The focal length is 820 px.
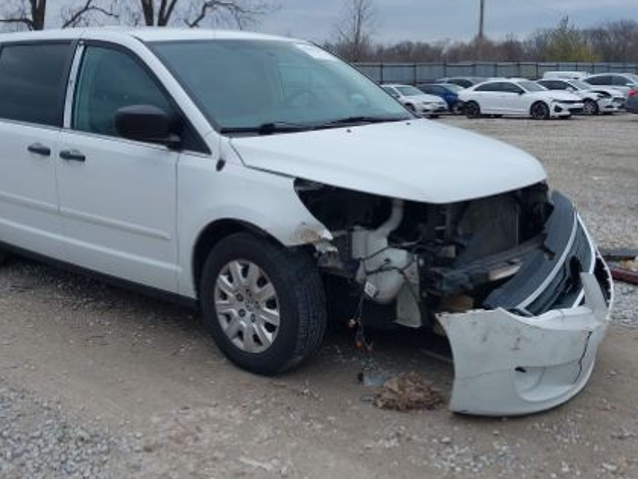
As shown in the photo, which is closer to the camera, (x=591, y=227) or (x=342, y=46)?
(x=591, y=227)

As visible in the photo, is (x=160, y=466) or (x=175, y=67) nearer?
(x=160, y=466)

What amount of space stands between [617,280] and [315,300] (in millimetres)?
3204

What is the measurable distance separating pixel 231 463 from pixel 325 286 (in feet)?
3.95

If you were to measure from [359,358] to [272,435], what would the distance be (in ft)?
3.46

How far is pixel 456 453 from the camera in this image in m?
3.72

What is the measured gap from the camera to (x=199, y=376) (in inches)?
179

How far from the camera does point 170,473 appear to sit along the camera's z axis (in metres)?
3.55

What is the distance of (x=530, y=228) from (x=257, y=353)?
5.74ft

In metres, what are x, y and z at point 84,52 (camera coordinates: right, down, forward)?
(-1.54, -1.23, 5.31)

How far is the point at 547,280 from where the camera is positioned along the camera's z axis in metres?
4.14

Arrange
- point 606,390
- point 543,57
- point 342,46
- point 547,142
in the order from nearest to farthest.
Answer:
point 606,390
point 547,142
point 342,46
point 543,57

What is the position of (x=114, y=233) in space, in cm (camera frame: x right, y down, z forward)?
(-126, -4, 504)

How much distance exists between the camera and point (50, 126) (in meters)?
5.44

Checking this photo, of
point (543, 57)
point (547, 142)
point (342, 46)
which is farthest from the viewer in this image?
point (543, 57)

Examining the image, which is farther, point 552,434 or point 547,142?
point 547,142

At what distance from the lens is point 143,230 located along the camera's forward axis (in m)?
4.85

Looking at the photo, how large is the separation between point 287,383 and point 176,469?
97cm

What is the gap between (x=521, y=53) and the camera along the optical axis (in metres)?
71.8

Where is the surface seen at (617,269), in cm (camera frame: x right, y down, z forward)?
(236, 24, 648)

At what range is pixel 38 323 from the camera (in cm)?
547

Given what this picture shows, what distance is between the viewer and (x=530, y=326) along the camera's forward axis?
12.4 feet

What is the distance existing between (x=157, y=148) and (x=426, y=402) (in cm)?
208
